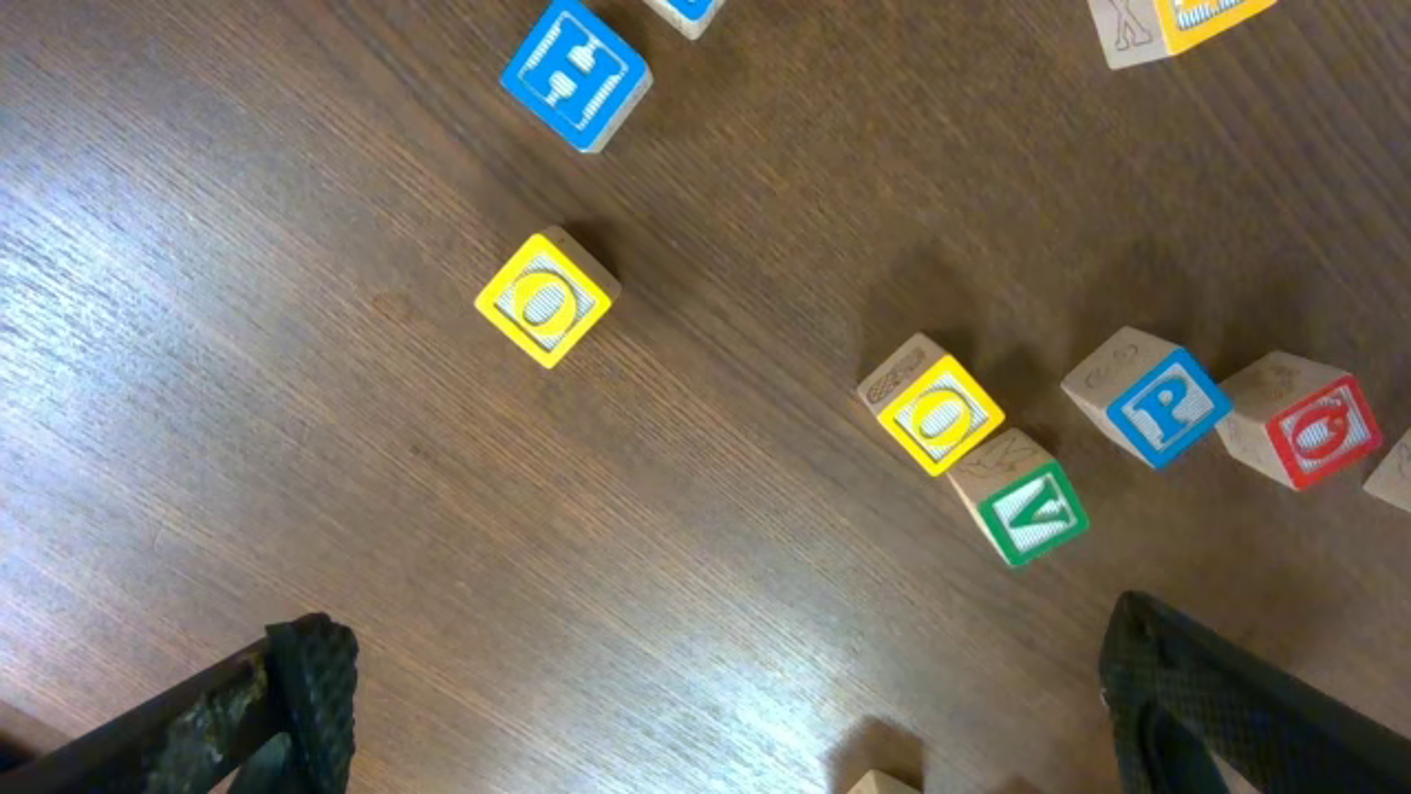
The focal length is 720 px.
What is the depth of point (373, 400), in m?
0.254
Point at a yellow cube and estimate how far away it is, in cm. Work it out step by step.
Position in the image: (942, 415)
Edge pixels: (889, 360), (970, 448)
Apparent size = √((970 - 889)² + (448 - 360)²) = 120 px
Physical size ≈ 3.9 cm
Distance from the camera = focal length × physical size / apparent size = 720 × 3.9 / 120 = 23.4 cm
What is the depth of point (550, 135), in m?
0.227
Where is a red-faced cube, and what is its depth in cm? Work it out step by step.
Position in the image: (1301, 422)
Edge pixels: (1262, 361), (1325, 477)
Apparent size = √((1325 - 1262)² + (477 - 361)²) = 132 px
Physical size ≈ 4.2 cm
Distance from the camera = focal length × physical size / apparent size = 720 × 4.2 / 132 = 22.9 cm
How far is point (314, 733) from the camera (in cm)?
8.2
